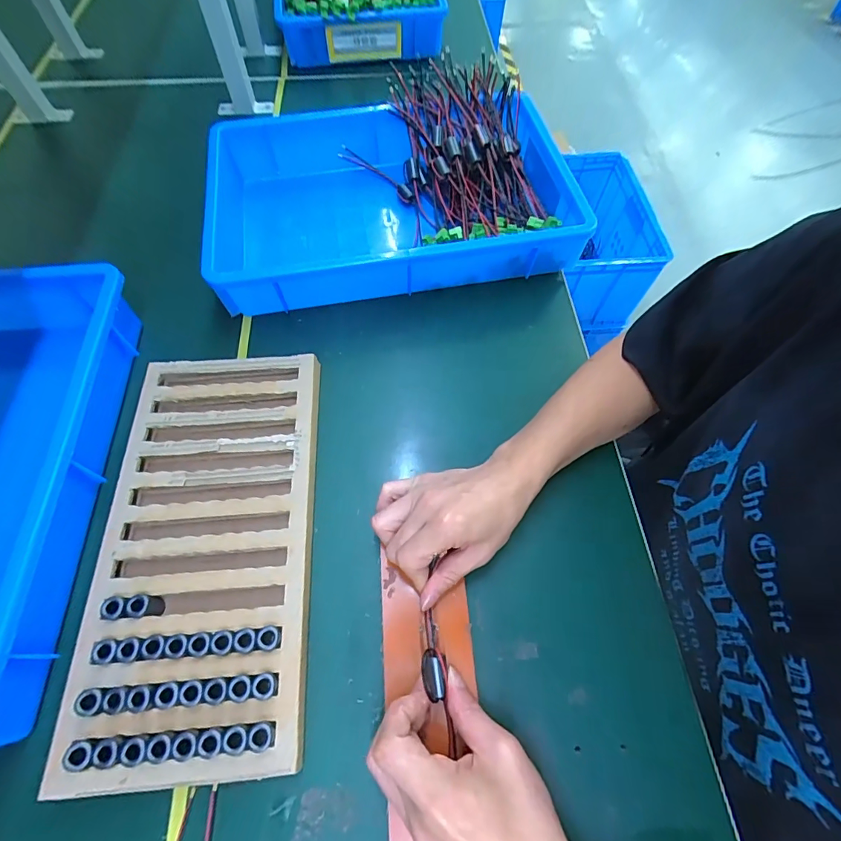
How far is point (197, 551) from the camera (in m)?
0.376
